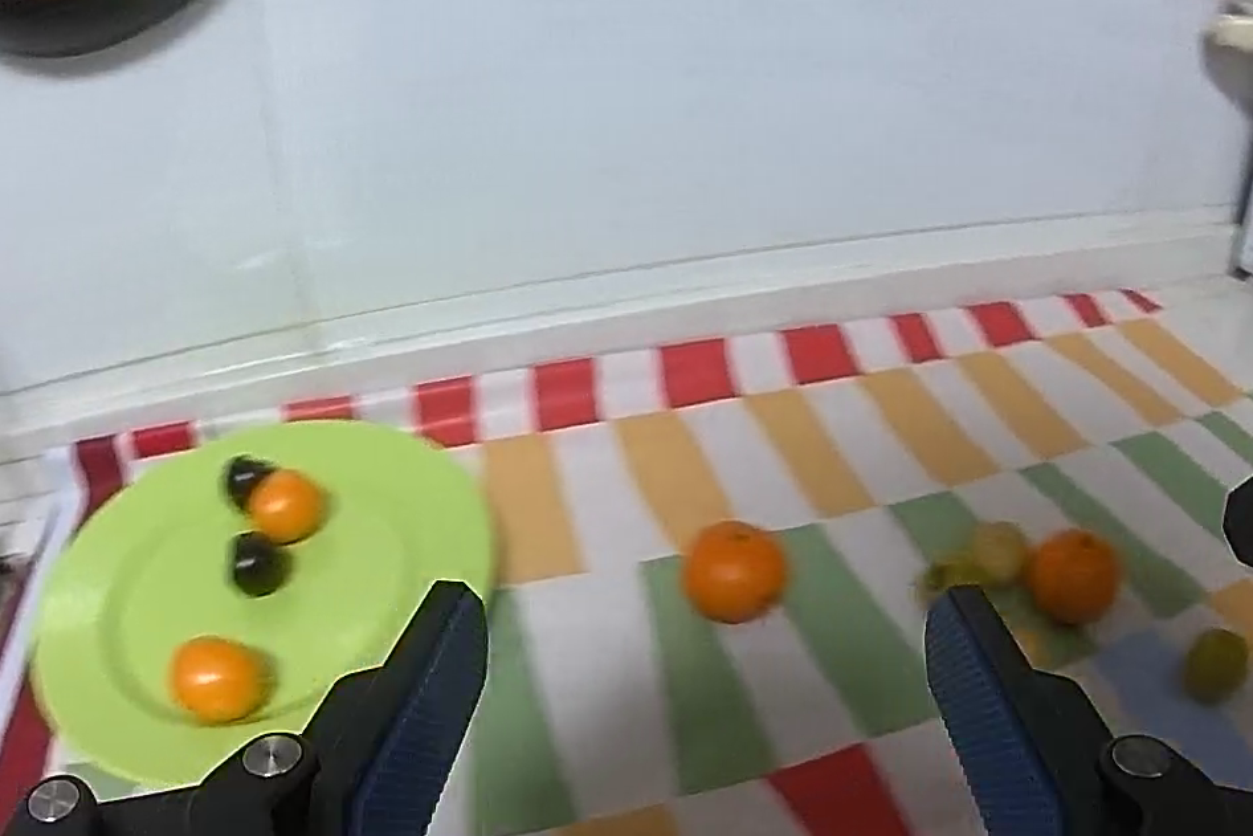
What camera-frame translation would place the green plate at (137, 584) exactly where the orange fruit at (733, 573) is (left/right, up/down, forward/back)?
27.3 cm to the right / 2.2 cm up / 0.3 cm back
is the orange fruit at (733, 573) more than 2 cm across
yes
